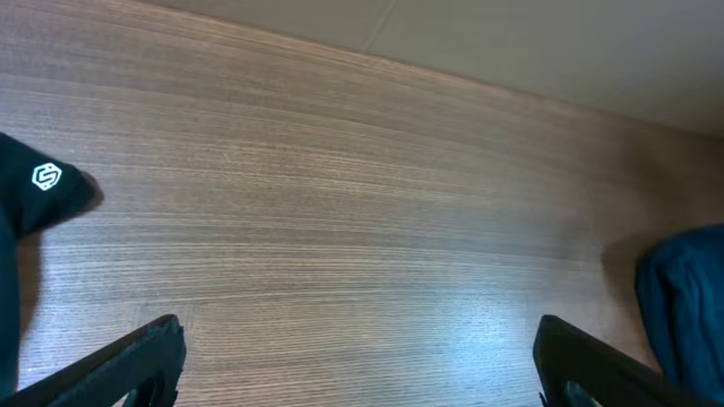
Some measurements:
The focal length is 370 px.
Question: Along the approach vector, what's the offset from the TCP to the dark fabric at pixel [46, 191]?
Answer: 0.164 m

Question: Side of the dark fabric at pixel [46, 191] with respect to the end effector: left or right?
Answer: left

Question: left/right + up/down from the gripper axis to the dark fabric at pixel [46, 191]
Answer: left: 0.224 m, down: 0.034 m

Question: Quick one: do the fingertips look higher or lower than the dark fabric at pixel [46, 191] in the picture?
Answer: lower

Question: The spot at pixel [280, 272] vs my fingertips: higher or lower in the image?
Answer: higher

